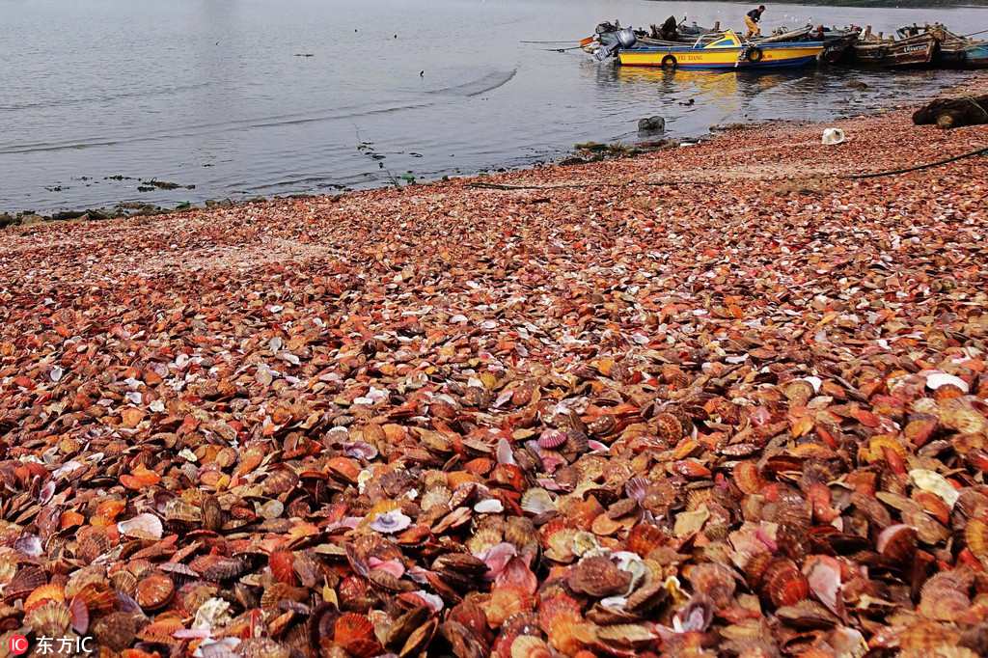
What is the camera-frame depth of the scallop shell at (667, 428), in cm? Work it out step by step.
Edge pixels: (661, 412), (675, 444)
Physical size parallel to the image plane: about 19.7 cm
Size in pixels = sqrt((675 - 661)^2 + (444 - 412)^2) = 35 px
Focal length: about 660 px
Distance from the camera = focal length * physical size / size in pixels = 660 * 19.7 / 35 = 371.5 cm
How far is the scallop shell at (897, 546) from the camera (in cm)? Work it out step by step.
Edge pixels: (876, 543), (917, 543)
Physical size parallel to the image plane: about 15.2 cm
Size in pixels = 917 - 876 = 41 px
Distance from the camera = focal length * physical size / size in pixels = 660 * 15.2 / 41 = 244.7 cm
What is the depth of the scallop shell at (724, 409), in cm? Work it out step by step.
Edge pixels: (704, 405), (740, 416)
Physical size parallel to the image plane: about 22.6 cm
Size in pixels = sqrt((740 - 704)^2 + (416 - 405)^2) = 38 px
Distance from the camera = focal length * physical size / size in pixels = 660 * 22.6 / 38 = 392.5 cm
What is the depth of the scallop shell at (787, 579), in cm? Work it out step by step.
Edge pixels: (777, 557), (777, 608)
Physical size parallel to the image plane: about 18.2 cm
Size in pixels = 608 - 557 = 51 px
Distance from the camera = focal length * physical size / size in pixels = 660 * 18.2 / 51 = 235.5 cm
